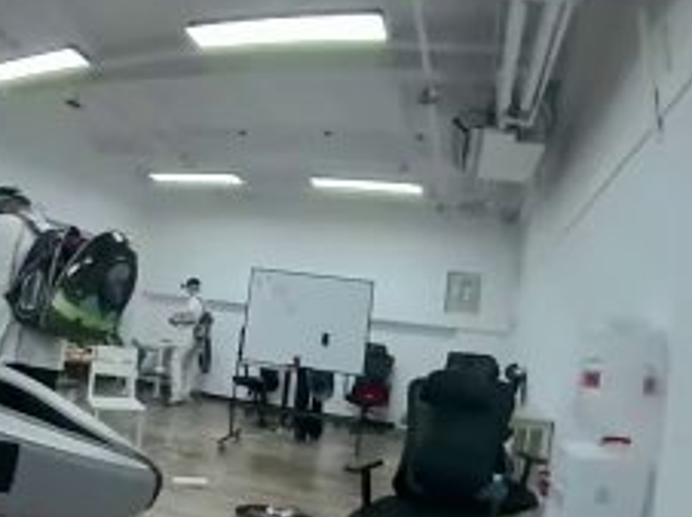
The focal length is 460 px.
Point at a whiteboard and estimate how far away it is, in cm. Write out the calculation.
Pixel: (313, 319)
Edges: (249, 315), (368, 328)
Apparent size = √((368 − 249)² + (328 − 315)²) = 120 px
Actual size ≈ 111.2 cm
Distance from the camera = focal length × actual size / apparent size = 460 × 111.2 / 120 = 426.3 cm
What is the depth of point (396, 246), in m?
4.911
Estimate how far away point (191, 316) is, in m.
4.783
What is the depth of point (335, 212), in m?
4.992
